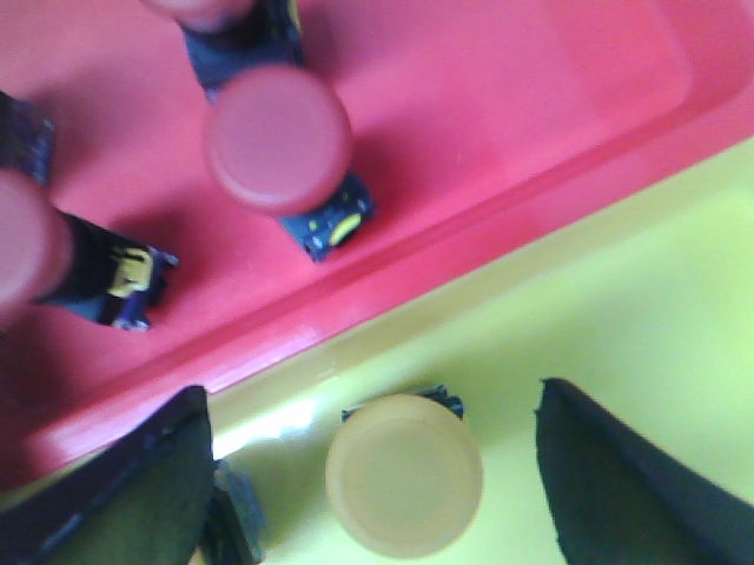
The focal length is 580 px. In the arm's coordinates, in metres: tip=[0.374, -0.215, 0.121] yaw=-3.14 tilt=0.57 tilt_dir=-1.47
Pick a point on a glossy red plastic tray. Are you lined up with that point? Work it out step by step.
Glossy red plastic tray: pixel (509, 118)
Spot straight below the gripper: (394, 421)
Offset right in the image ≈ 0.045 m
Offset up in the image ≈ 0.112 m
Image right, in the arm's axes = (cos(yaw), sin(yaw)) = (cos(-3.14), sin(-3.14)) = (-1.000, -0.002)
Image up, in the arm's axes = (-sin(yaw), cos(yaw)) = (0.002, -1.000)
Move = offset right × image right + offset up × image up = 0.045 × (-1.000, -0.002) + 0.112 × (0.002, -1.000) = (-0.045, -0.112) m
Goal = tip + move = (0.374, -0.215) + (-0.045, -0.112) = (0.329, -0.327) m
Length of the move = √((-0.045)² + (-0.112)²) = 0.121 m
Lined up (within 0.02 m)? 0.121 ≥ 0.02, so no
